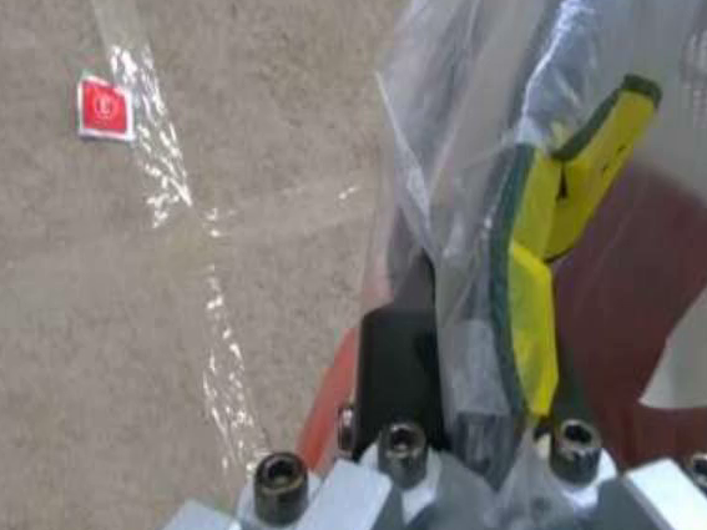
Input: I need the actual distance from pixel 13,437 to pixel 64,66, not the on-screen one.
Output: ~27.4 cm
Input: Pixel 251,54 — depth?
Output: ~68.5 cm
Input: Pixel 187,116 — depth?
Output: ~62.8 cm
